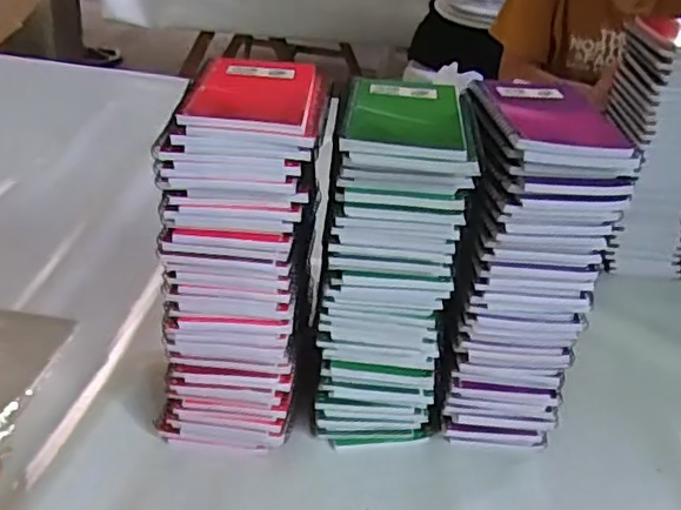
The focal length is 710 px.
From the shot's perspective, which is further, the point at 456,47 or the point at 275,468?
the point at 456,47

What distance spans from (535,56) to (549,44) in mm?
37

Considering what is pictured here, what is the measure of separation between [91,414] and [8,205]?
1.283ft

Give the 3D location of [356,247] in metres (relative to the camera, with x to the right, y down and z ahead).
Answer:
(0.012, -0.005, 0.492)

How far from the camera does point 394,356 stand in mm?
546

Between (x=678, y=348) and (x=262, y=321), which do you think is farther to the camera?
(x=678, y=348)

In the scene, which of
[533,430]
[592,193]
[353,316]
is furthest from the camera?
[533,430]

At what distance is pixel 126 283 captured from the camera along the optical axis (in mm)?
779

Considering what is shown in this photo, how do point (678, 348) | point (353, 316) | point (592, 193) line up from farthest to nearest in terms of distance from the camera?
point (678, 348) > point (353, 316) > point (592, 193)

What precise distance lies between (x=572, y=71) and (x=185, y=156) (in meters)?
1.134

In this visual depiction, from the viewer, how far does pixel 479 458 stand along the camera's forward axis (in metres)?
0.582

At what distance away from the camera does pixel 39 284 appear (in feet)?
2.493

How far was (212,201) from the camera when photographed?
1.577 feet

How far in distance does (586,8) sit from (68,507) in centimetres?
127.5

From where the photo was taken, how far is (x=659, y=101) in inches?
29.21

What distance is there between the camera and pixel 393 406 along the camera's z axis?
0.574 m

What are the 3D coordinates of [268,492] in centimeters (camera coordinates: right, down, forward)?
(-5.4, 18.0, 53.7)

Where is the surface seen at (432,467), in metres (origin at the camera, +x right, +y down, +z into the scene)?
(0.075, 0.173, 0.571)

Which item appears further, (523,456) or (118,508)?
(523,456)

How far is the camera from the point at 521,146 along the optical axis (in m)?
0.452

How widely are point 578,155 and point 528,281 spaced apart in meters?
0.102

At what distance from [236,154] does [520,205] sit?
0.631 ft

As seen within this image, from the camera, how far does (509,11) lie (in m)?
1.447
